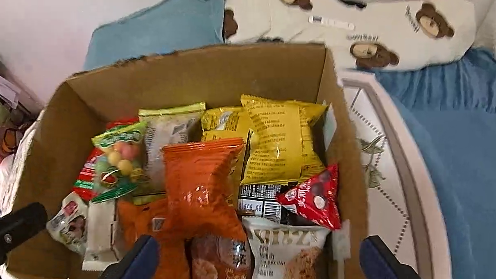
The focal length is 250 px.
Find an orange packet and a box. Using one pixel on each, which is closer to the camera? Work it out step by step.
Orange packet: pixel (198, 169), depth ≈ 20.6 cm
Box: pixel (216, 75), depth ≈ 26.5 cm
Comparison: 20.6 < 26.5
Closer: orange packet
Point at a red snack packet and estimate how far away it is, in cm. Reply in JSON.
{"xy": [311, 199], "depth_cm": 21.2}
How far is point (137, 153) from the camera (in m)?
0.254
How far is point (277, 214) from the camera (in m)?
0.236
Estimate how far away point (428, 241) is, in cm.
22.0
